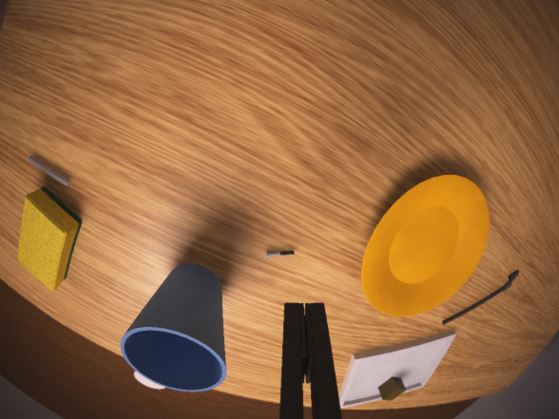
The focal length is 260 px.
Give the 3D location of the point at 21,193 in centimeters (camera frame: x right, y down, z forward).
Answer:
(-28.1, -1.8, 18.0)

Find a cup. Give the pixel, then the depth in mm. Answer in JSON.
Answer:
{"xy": [185, 316], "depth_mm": 149}

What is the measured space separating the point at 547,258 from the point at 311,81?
0.51 m

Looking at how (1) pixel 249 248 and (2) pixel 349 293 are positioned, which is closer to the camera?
(1) pixel 249 248

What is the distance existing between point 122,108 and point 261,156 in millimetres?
122

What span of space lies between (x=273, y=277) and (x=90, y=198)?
18.6 cm

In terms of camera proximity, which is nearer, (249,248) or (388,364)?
(249,248)

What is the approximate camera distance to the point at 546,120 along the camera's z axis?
19.2 centimetres

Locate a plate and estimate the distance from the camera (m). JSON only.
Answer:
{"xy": [426, 246], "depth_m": 0.230}

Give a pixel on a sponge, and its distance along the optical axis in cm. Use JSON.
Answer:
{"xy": [48, 237], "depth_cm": 16.9}

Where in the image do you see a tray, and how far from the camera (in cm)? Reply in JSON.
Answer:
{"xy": [395, 366], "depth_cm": 30.6}

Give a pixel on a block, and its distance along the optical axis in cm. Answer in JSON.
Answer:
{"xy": [392, 389], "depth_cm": 30.2}

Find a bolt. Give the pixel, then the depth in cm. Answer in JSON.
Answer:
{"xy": [276, 254], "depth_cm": 21.8}

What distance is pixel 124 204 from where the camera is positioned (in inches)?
7.73

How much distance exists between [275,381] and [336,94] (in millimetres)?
344

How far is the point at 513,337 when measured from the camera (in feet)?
1.19

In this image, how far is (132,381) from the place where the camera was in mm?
1417

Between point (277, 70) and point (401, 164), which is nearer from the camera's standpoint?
point (277, 70)

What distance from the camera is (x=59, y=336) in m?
1.24

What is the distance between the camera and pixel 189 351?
7.49 inches

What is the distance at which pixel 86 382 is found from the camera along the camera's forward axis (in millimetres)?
1454

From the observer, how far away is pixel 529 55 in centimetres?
16.3

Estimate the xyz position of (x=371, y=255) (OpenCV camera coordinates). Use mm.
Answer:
(80, 40, 212)
